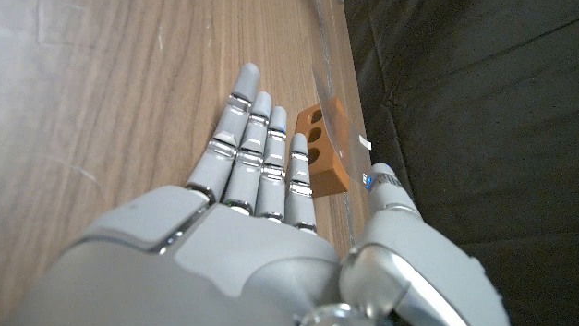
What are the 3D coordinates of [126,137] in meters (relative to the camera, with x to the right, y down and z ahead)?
(-0.082, -0.012, 0.105)

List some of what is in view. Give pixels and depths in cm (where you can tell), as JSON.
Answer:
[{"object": "transparent protector", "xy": [338, 107]}, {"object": "holed block", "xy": [323, 149], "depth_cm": 20.5}]

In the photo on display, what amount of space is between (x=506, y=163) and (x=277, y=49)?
541mm

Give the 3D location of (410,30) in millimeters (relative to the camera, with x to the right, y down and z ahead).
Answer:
(364, -366, 622)

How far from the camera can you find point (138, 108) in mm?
112

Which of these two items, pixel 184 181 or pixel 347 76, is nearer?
pixel 184 181

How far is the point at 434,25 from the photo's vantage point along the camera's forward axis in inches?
22.96

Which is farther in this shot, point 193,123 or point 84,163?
point 193,123

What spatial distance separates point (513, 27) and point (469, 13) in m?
0.104

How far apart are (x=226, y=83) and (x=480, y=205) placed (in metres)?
0.579

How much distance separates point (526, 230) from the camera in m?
0.407

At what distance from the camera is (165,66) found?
0.431ft

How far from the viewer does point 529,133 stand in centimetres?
43.0

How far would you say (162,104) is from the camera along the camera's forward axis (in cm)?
12.4

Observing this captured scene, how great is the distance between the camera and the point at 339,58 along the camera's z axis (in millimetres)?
534

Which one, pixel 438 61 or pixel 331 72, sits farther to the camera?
pixel 438 61

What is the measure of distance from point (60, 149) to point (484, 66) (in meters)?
0.730

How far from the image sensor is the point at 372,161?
0.613m
